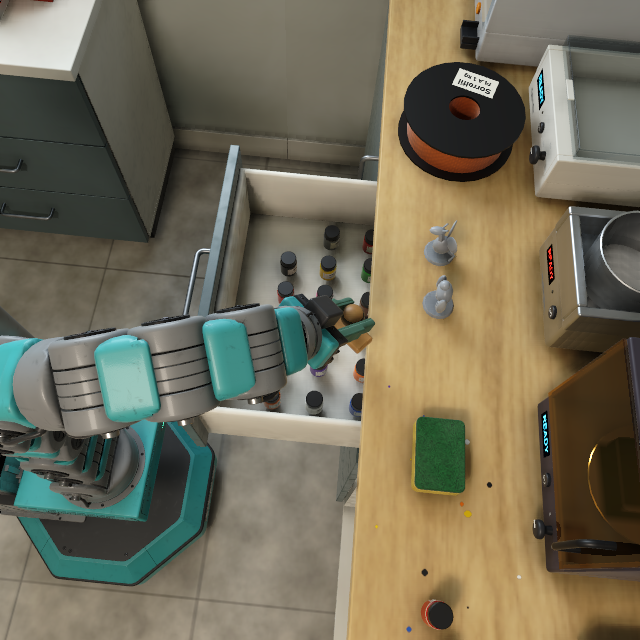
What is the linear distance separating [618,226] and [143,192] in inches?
51.84

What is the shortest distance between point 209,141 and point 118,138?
1.815ft

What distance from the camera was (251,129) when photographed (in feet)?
6.383

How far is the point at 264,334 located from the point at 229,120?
1527 mm

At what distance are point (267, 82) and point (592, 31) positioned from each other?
3.249 feet

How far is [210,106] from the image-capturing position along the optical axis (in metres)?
1.866

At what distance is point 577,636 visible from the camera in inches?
28.50

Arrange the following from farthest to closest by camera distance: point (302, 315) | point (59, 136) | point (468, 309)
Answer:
1. point (59, 136)
2. point (468, 309)
3. point (302, 315)

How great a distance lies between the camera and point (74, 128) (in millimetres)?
1360

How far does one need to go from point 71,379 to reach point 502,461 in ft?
1.852

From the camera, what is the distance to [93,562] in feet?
4.522

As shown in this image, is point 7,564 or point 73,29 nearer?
point 73,29

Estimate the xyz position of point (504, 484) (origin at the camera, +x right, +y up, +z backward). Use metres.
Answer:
(0.247, -0.220, -0.793)

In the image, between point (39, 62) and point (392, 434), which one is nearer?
point (392, 434)

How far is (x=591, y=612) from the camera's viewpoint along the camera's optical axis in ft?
2.411

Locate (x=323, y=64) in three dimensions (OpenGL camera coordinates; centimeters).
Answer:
(1.0, 72.1, -167.2)

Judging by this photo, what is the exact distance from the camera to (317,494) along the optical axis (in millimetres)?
1610

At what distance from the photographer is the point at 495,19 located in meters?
1.006

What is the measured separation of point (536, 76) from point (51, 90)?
97.3 centimetres

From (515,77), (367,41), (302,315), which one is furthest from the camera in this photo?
(367,41)

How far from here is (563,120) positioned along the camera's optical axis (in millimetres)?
918

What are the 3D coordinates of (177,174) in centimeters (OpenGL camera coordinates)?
(-48.3, 49.3, -200.9)

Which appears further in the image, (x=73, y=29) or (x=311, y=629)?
(x=311, y=629)
